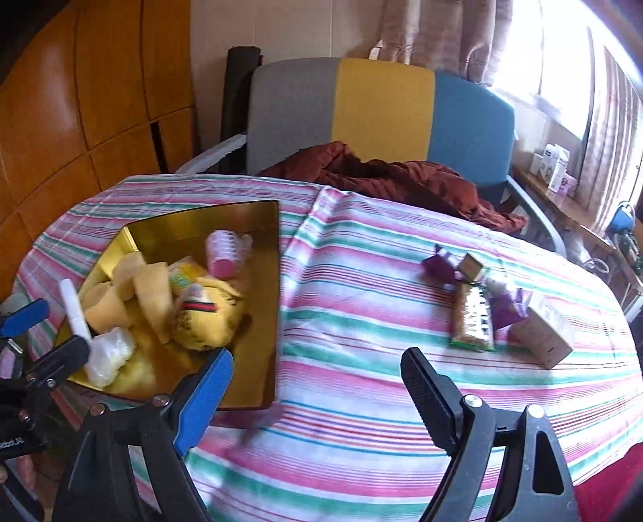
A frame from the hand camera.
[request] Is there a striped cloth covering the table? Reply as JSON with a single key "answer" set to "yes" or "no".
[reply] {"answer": "yes"}
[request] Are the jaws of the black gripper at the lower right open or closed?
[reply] The jaws of that gripper are open.
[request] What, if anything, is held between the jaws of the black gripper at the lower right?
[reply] The gripper at the lower right is not holding anything.
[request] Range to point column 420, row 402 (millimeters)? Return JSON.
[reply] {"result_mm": 86}
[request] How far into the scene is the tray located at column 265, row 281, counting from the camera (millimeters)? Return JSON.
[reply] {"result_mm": 293}
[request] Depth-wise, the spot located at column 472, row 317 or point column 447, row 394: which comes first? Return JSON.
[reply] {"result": "point column 447, row 394"}
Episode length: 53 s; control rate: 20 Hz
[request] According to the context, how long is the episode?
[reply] The episode is 53 s long.
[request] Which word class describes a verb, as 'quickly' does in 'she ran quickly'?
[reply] An adverb
